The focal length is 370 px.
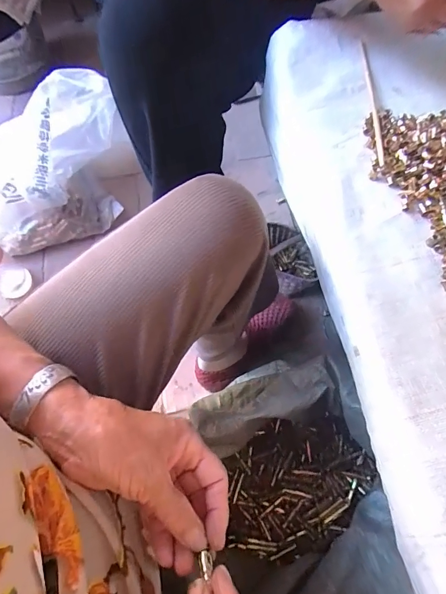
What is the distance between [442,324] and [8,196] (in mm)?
778

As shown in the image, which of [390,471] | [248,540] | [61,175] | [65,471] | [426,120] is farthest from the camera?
[61,175]

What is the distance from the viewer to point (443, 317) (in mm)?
326

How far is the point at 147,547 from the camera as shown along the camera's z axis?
0.287 meters

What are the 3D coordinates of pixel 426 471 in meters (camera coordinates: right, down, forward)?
(0.153, 0.131, 0.276)

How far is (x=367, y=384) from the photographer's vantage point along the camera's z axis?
31.8 centimetres

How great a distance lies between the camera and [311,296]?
760 mm

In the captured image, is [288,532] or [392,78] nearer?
[392,78]

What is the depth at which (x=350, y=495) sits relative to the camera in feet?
1.712

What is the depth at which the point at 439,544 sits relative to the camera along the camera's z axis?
25.9 cm

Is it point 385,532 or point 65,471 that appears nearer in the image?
point 65,471

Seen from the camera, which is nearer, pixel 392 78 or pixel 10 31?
pixel 392 78

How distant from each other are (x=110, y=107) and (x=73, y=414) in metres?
0.790

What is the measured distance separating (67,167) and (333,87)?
60.7 cm

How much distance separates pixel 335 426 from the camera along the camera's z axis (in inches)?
22.42

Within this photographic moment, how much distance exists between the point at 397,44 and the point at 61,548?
60.7cm

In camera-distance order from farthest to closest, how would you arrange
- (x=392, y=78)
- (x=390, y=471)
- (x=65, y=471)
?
1. (x=392, y=78)
2. (x=390, y=471)
3. (x=65, y=471)

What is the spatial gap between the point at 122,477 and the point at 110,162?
80.6cm

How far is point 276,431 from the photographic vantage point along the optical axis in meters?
0.572

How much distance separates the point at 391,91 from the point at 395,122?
6.3cm

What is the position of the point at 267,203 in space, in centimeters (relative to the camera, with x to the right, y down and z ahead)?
(10.6, -22.3, 87.6)

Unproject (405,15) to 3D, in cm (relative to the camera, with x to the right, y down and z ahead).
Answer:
(20.0, -30.8, 40.4)

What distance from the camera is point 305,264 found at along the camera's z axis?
0.789m
